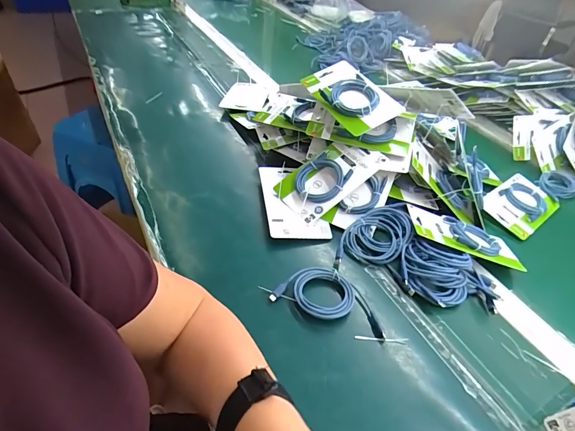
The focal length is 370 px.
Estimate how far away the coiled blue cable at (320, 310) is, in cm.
49.1
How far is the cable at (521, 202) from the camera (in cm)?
69.8
